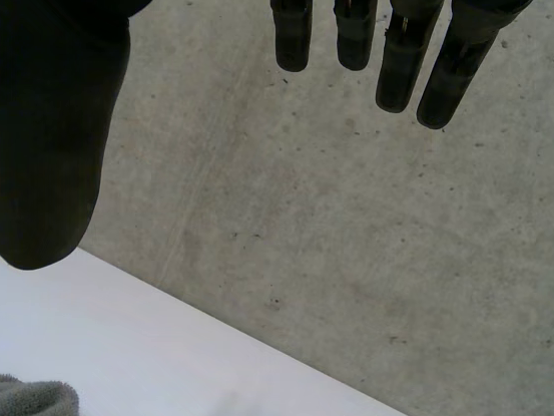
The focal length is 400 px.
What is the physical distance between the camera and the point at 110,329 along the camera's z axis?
1.795 ft

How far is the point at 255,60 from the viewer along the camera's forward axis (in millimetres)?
658

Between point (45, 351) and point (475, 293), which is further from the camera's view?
point (475, 293)

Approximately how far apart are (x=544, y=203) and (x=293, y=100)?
1.367 feet

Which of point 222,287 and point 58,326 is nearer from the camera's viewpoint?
point 58,326

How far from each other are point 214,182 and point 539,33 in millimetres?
547

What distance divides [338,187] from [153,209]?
1.081 feet

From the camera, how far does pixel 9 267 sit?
23.16 inches

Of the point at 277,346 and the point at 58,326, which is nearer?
the point at 58,326

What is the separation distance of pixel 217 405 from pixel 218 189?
341 mm

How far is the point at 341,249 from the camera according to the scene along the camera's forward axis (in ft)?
2.135

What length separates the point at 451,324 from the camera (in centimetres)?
62.5

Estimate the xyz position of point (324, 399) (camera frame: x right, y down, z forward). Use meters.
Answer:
(0.071, 0.288, 0.590)

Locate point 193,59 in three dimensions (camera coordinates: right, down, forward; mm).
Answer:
(-143, -255, 678)

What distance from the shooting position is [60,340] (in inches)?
19.18

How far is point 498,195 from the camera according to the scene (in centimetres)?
60.0

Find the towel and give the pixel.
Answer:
(14, 413)

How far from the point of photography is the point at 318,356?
0.669 metres
